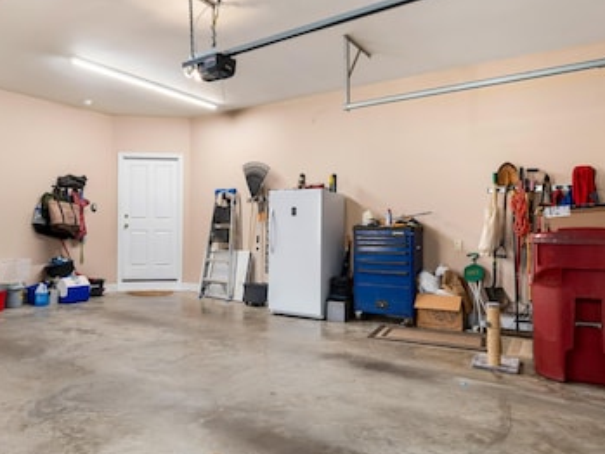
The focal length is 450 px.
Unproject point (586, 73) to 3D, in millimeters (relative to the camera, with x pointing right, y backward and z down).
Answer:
(2783, -5108, -1544)

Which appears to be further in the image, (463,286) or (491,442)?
(463,286)

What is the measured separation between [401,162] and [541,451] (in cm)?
399

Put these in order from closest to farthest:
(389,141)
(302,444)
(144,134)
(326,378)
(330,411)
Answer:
(302,444)
(330,411)
(326,378)
(389,141)
(144,134)

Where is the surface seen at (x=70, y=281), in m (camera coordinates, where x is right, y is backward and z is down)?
(-3.42, -6.16, 0.81)

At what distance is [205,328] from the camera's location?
4.93m

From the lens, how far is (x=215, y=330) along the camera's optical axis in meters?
4.87

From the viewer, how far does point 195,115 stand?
749 cm

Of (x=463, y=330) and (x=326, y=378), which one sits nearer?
(x=326, y=378)

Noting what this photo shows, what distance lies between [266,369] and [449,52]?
3837mm

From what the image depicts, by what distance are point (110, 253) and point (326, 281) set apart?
3799 millimetres

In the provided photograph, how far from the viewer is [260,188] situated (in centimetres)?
689

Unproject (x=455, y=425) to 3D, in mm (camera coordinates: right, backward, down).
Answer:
(837, -2775, 1136)

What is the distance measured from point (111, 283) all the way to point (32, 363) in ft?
13.0

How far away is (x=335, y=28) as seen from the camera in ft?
14.3

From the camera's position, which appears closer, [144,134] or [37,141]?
[37,141]

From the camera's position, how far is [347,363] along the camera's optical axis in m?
3.91

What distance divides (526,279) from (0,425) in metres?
5.03

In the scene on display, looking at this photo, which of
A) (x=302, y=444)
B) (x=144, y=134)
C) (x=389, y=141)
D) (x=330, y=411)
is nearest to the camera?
(x=302, y=444)

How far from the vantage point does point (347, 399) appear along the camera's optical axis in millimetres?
3069

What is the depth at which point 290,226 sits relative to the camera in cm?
582

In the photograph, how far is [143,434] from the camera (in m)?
2.35

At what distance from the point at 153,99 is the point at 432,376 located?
17.0 feet
